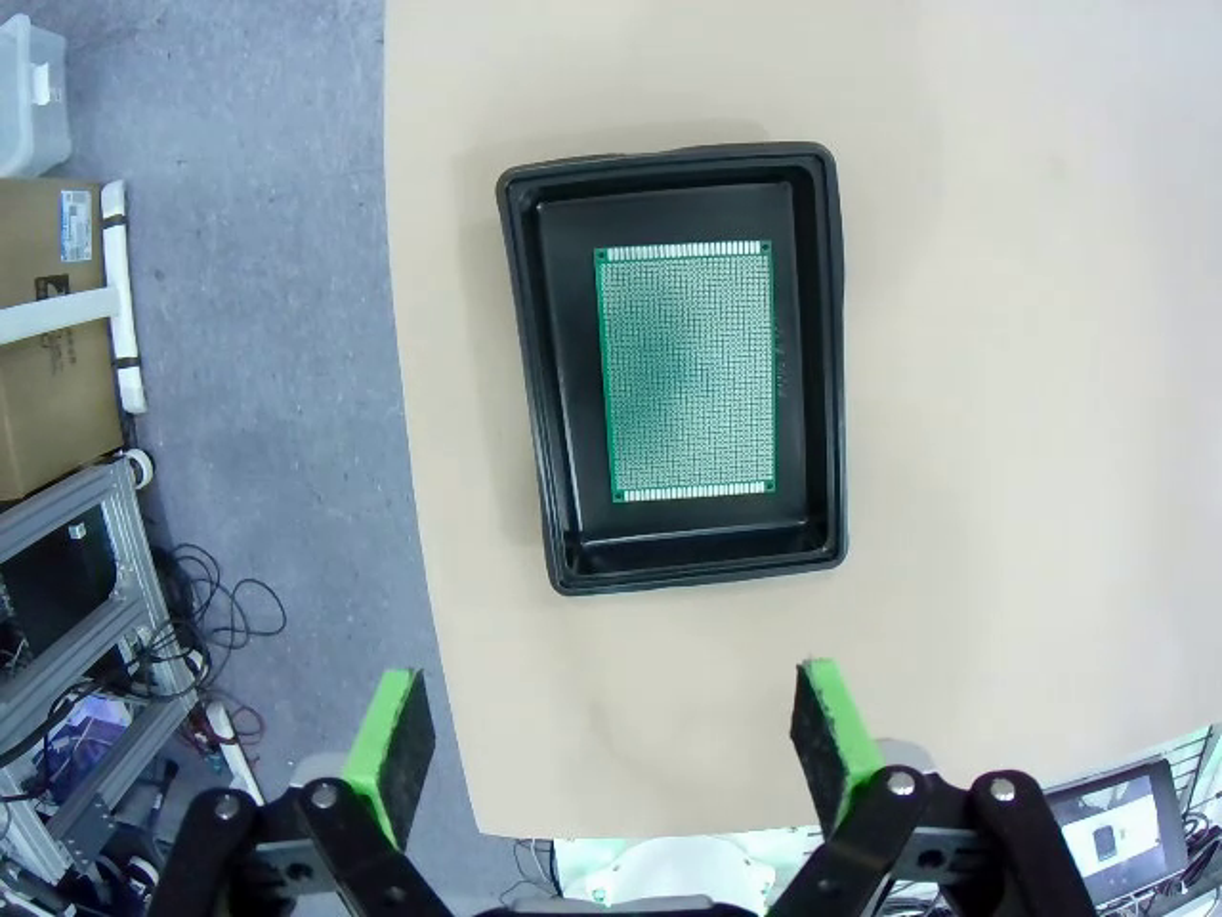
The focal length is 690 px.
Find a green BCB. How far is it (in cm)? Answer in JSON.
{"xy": [688, 375], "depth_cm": 31.2}
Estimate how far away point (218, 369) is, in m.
1.201
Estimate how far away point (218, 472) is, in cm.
127.1
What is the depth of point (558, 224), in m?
0.291
